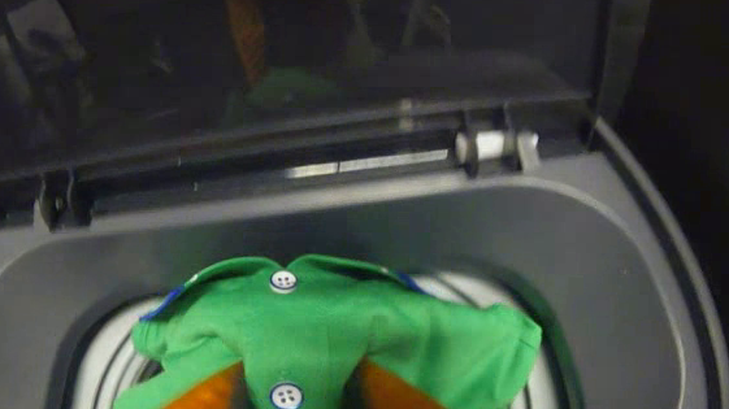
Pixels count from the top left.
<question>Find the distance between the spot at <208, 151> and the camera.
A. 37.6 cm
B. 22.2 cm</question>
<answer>B. 22.2 cm</answer>
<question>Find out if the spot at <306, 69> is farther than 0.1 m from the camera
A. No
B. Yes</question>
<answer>B. Yes</answer>
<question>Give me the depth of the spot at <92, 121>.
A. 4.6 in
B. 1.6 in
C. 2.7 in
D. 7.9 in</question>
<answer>D. 7.9 in</answer>
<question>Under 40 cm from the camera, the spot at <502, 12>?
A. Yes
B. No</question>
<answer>A. Yes</answer>
